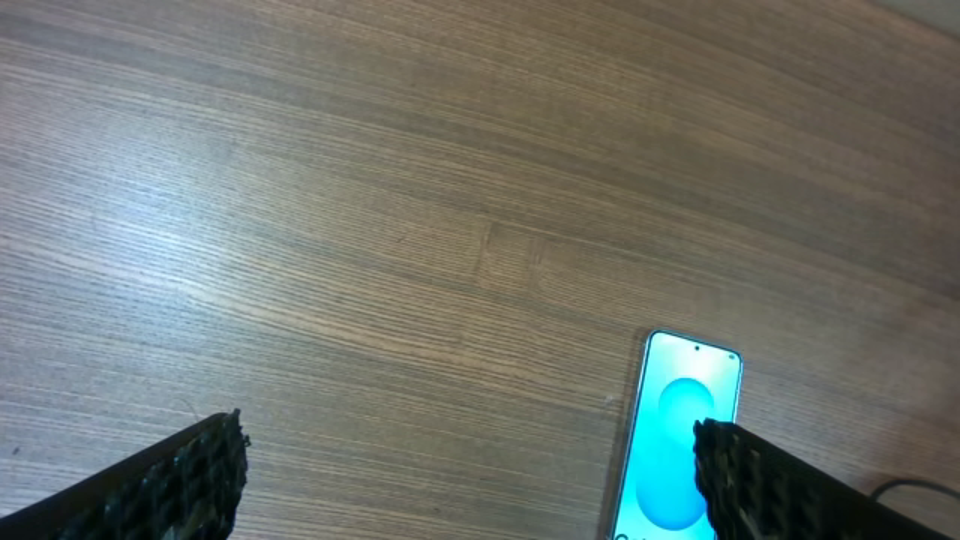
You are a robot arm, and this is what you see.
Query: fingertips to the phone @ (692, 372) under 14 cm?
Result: No.
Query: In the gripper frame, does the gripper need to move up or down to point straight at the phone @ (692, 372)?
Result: Down.
